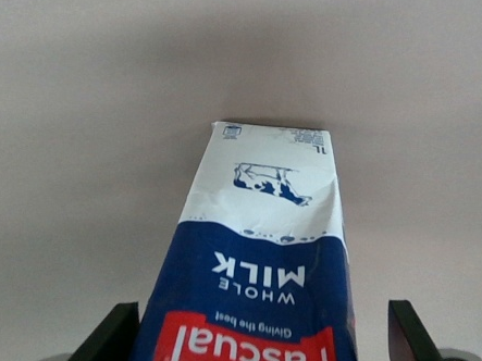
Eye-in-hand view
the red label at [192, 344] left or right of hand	Left
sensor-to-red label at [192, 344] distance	119 mm
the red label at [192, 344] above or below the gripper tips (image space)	Below
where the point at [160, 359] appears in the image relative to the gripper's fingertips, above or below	Below
